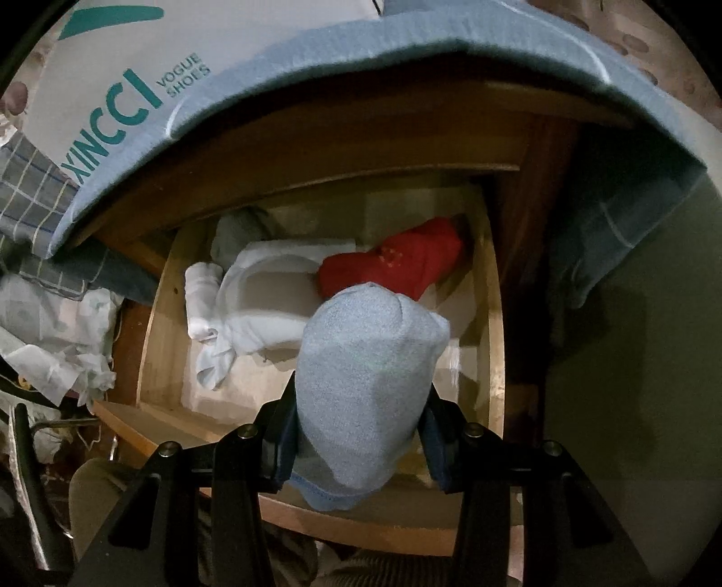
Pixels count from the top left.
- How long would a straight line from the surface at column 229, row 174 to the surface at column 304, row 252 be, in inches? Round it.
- 6 in
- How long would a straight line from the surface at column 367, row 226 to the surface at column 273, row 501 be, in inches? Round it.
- 11 in
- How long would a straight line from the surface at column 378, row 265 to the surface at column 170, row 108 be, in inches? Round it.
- 7 in
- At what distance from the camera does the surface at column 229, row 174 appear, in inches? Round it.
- 6 in
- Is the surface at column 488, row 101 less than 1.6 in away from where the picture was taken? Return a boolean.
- false
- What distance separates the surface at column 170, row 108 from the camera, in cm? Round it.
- 7 cm
